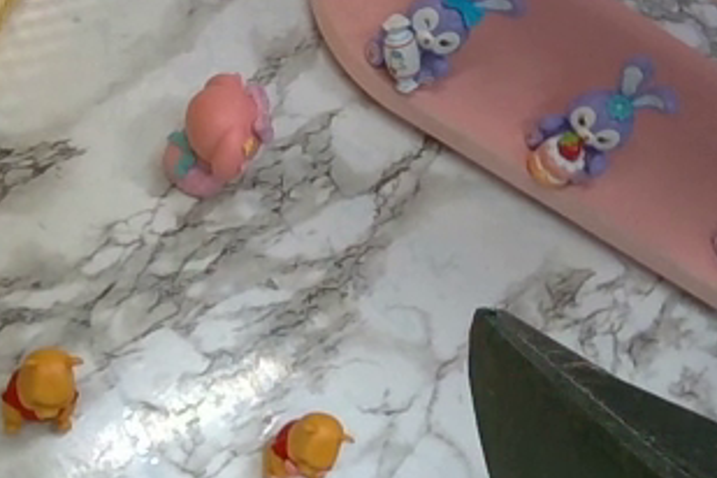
How wide is the pink toy at (226,131), for grasping purposes (m)? No need to be exact. Just the number.
0.04
How long is it, the pink toy at (226,131) (m)? No need to be exact. Just the number.
0.07
